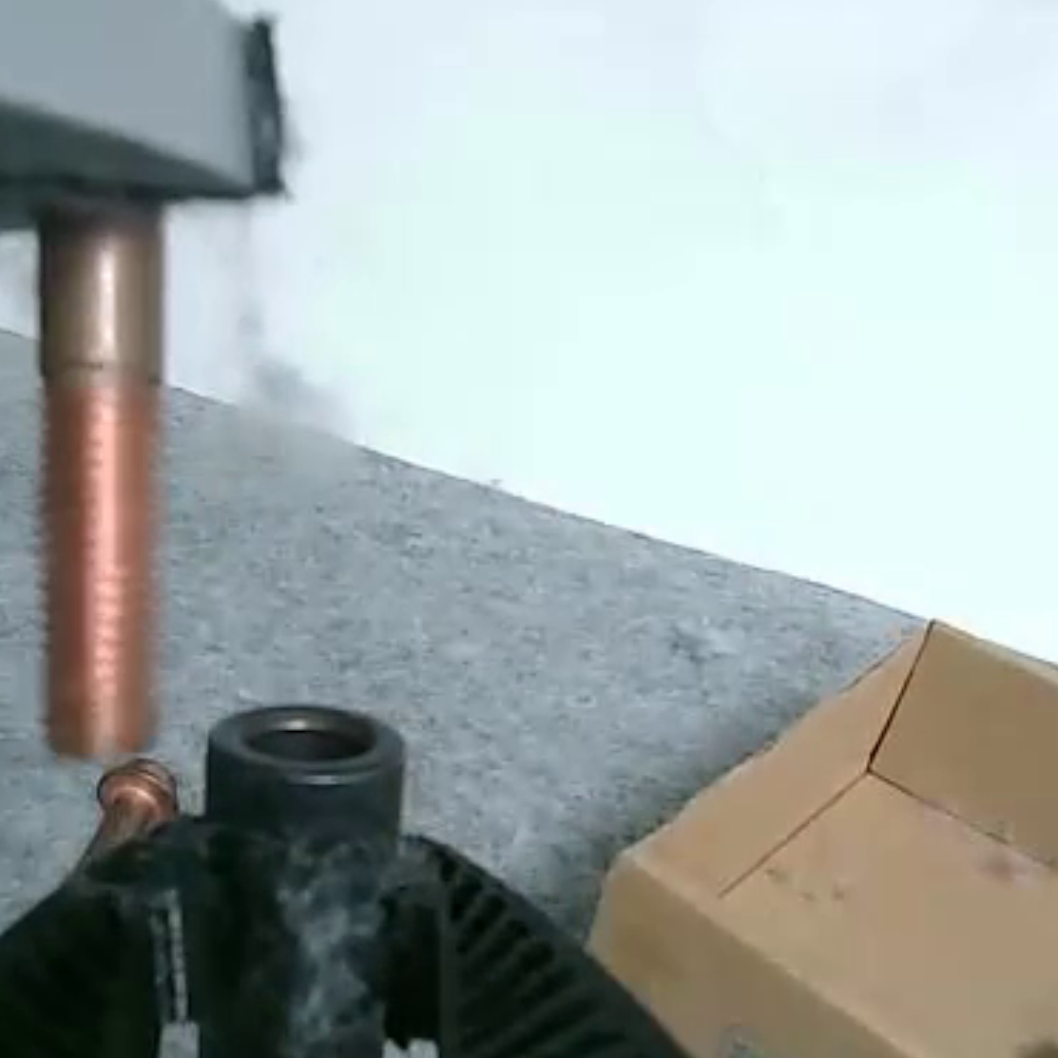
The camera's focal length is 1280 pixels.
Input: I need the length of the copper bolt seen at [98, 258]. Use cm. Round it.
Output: 4
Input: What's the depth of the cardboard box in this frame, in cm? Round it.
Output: 34
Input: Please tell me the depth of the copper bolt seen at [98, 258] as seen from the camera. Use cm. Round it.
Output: 9
